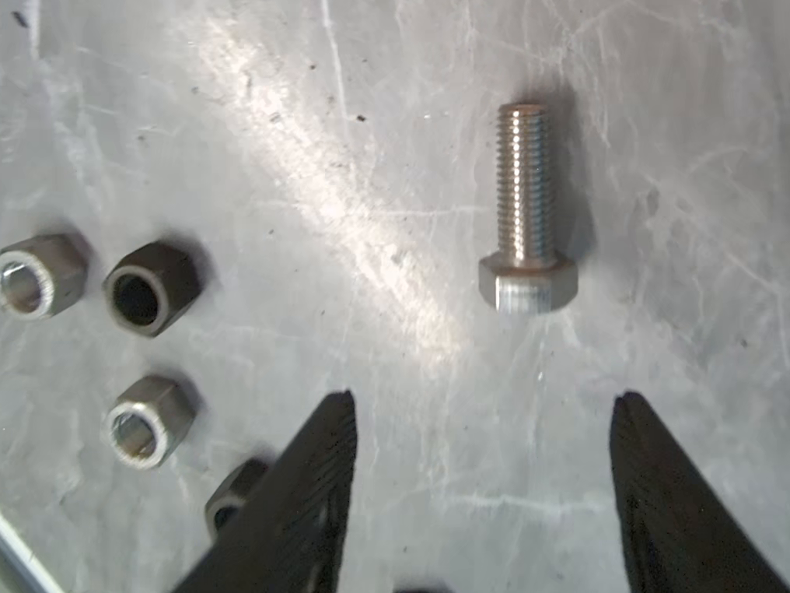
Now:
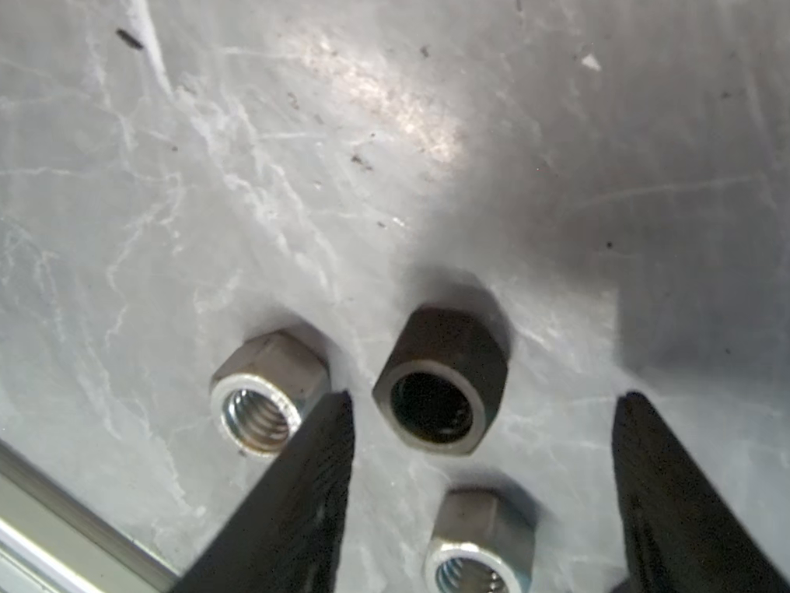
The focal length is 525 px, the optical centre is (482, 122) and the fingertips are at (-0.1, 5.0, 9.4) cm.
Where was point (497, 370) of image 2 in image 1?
[186, 288]
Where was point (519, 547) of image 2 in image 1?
[176, 418]
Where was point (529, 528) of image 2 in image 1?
[190, 414]
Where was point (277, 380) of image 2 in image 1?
[44, 261]
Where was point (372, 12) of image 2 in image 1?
[170, 59]
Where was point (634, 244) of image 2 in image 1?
[284, 235]
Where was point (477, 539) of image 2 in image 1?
[146, 402]
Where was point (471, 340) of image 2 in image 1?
[176, 265]
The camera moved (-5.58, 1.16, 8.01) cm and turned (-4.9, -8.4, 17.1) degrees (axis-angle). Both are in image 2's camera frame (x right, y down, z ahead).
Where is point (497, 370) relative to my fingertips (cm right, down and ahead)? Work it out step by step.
Same point in image 1: (186, 288)
Lens distortion: small
With the camera's turn undone = (186, 288) rotated by (4.9, 8.4, -17.1) degrees = (334, 293)
Shift in x = 334 - 497 = -163 px
Pixels from centre = 334 - 482 = -148 px
Depth = (focal length * move right - pixels from centre * move ahead) / shift = (525 * (-5.58) - (-148) * 8.01) / (-163) = (-2929.5 - (-1185.48)) / (-163) = -1744.02 / (-163) = 10.7 cm
Right of the camera ~ 0.3 cm
Down from the camera ~ 4.7 cm
Offset = (right, down, depth) - fingertips = (0.3, 4.7, 10.7) - (-0.1, 5.0, 9.4) = (0.4, -0.3, 1.3) cm
Between the fingers? maybe
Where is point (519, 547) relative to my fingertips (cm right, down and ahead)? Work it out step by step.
Same point in image 1: (176, 418)
Lens distortion: small
With the camera's turn undone = (176, 418) rotated by (4.9, 8.4, -17.1) degrees = (363, 404)
Shift in x = 363 - 519 = -156 px
Pixels from centre = 363 - 482 = -119 px
Depth = (focal length * move right - pixels from centre * move ahead) / shift = (525 * (-5.58) - (-119) * 8.01) / (-156) = (-2929.5 - (-953.19)) / (-156) = -1976.31 / (-156) = 12.7 cm
Right of the camera ~ 0.9 cm
Down from the camera ~ 9.7 cm
Offset = (right, down, depth) - fingertips = (0.9, 9.7, 12.7) - (-0.1, 5.0, 9.4) = (1.0, 4.7, 3.3) cm
Between the fingers? no
